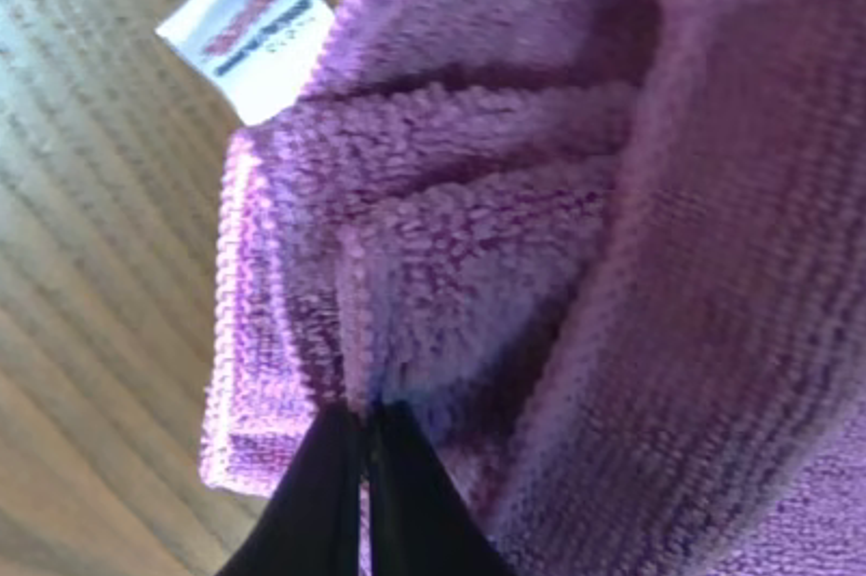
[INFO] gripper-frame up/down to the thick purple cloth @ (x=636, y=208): Up 3.0 cm.
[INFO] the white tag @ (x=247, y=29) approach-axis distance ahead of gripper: 3.3 cm.
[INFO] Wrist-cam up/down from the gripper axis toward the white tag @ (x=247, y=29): Up.
